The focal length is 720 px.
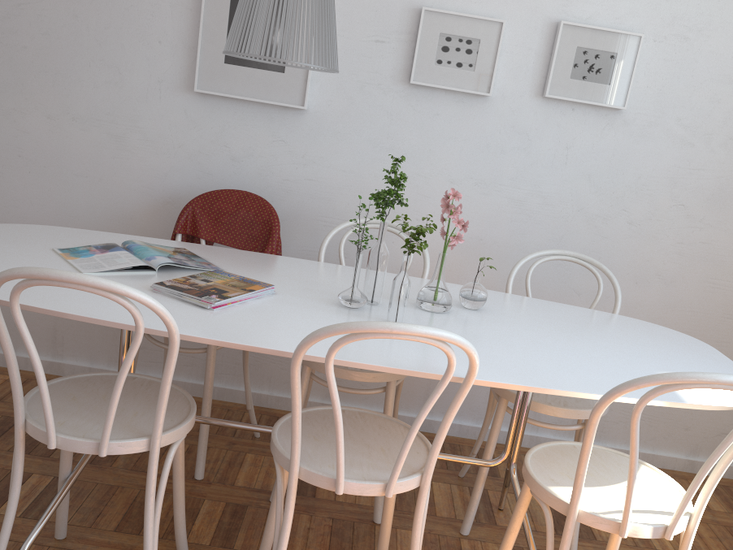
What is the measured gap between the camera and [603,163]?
2833 millimetres

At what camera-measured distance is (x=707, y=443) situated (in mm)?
3085

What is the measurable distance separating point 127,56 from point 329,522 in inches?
74.1

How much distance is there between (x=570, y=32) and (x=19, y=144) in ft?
7.10

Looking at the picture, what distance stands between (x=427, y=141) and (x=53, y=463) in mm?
1778

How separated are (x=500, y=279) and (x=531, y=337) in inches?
40.0

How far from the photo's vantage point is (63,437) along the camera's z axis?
1.55m

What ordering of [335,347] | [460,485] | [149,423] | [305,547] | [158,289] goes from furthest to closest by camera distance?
[460,485], [305,547], [158,289], [149,423], [335,347]

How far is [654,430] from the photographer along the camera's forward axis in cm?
308

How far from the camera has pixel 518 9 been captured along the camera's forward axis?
271 cm

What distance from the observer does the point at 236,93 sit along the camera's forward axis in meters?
2.76

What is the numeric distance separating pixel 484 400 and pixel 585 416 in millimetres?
882

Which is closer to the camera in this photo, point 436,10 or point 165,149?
point 436,10

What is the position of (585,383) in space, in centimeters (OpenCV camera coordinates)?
(50, 25, 164)

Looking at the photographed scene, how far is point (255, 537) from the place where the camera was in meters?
2.16

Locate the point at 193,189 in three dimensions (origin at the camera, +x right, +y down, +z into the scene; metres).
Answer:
(-0.69, -0.34, 2.89)

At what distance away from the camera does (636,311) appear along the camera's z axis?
2.96 m

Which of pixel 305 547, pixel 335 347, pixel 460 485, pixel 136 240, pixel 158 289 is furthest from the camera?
pixel 460 485

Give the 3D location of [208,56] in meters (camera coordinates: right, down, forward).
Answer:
(-0.59, -0.82, 2.73)

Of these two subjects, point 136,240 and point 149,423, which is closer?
point 149,423

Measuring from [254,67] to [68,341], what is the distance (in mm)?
1393

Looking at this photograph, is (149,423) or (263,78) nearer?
(149,423)

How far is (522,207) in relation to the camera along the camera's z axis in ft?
9.45
